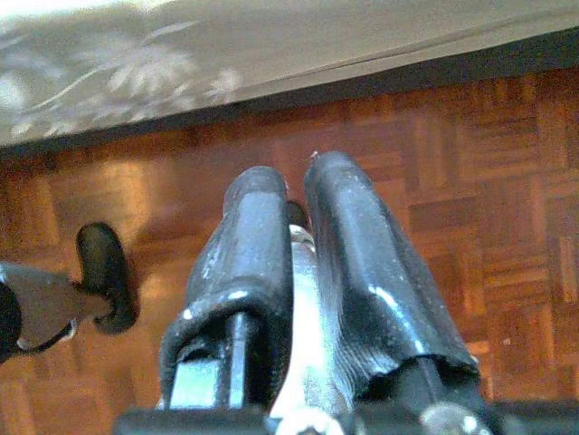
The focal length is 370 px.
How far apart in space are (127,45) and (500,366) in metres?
0.822

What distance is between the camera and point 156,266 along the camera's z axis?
691 millimetres

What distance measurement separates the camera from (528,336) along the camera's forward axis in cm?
70.9

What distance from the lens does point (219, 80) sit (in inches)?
14.85

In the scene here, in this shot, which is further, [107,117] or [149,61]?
[107,117]

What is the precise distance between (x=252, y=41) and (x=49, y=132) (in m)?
0.270

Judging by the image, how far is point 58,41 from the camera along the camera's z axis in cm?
28.8

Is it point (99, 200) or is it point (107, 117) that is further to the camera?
point (99, 200)

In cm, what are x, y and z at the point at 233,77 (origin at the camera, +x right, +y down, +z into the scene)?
(-5.3, -13.9, 37.6)

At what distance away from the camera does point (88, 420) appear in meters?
0.733

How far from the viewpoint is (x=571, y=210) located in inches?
26.72

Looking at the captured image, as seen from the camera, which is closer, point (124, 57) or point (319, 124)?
point (124, 57)

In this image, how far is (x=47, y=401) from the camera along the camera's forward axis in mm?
730

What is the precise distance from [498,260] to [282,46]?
593 millimetres

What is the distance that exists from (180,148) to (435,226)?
0.493m

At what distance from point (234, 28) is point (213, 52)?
0.036 metres

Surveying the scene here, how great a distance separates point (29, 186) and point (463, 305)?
0.852 meters

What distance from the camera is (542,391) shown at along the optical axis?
721 mm

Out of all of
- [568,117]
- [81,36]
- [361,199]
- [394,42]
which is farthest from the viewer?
[568,117]

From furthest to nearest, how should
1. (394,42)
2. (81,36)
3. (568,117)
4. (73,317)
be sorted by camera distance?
(568,117) → (73,317) → (394,42) → (81,36)

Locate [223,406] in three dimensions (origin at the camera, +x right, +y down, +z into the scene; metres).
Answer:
(-0.011, 0.034, 0.063)

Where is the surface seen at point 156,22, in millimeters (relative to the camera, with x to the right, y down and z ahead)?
(-99, -147, 280)

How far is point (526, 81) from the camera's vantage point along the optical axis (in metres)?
0.649
